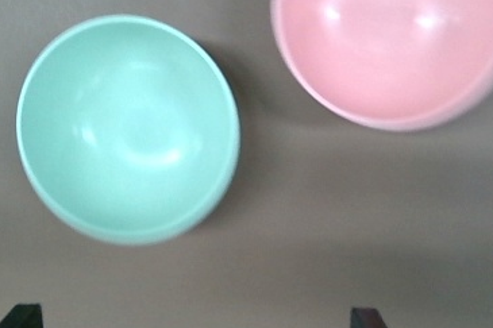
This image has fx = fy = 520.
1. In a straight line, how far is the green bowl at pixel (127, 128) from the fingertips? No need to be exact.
214mm.
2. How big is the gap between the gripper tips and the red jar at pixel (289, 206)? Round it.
Not found.
